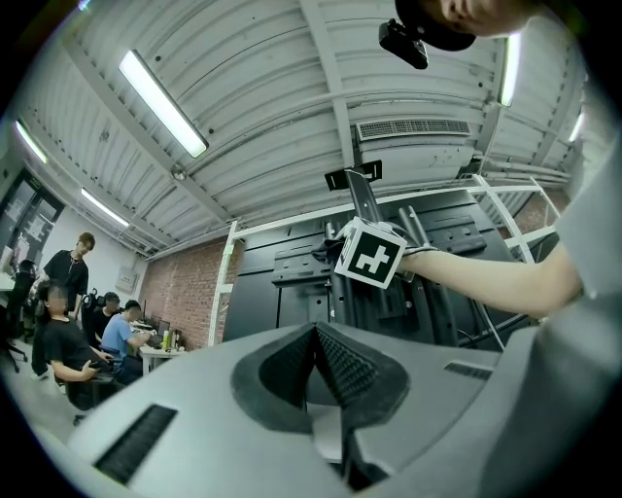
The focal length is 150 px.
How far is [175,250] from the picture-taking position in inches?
102.51

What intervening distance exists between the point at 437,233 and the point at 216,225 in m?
2.899

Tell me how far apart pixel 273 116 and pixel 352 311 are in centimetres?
168.6

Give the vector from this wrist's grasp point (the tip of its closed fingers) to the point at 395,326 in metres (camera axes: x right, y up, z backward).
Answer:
(0.202, -0.136, -0.204)

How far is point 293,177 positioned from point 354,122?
0.954m

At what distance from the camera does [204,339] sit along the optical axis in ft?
4.812

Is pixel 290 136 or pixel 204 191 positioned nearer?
pixel 290 136

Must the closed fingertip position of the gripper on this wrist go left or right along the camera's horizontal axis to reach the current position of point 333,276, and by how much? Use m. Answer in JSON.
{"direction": "right", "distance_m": 0.047}

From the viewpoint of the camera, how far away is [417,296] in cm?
32.7

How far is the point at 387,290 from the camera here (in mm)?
320

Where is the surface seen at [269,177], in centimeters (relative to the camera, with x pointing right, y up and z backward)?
(-52.6, 93.9, -173.9)

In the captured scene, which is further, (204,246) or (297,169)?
(204,246)

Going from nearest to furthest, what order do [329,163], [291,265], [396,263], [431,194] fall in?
[396,263] → [291,265] → [431,194] → [329,163]

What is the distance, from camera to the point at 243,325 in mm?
503

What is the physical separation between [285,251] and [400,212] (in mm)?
374

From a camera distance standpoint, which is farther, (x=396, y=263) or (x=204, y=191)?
(x=204, y=191)

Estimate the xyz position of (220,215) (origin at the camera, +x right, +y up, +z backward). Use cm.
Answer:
(-146.6, 56.9, -213.2)

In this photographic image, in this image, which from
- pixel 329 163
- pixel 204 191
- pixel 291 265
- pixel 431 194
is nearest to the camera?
pixel 291 265

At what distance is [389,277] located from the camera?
18.5 centimetres

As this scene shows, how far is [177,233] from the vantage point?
105.70 inches

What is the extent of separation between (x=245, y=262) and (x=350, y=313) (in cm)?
55.3

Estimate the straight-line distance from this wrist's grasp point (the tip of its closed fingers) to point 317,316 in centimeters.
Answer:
32.1

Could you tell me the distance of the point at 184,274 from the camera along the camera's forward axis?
2196 millimetres

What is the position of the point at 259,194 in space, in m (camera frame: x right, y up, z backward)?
(-0.727, 0.811, -1.970)

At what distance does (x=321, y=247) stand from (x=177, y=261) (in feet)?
11.816

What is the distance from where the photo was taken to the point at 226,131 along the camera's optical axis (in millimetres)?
1161

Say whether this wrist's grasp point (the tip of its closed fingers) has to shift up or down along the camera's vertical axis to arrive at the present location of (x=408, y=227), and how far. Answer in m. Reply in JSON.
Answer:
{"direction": "up", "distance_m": 0.113}
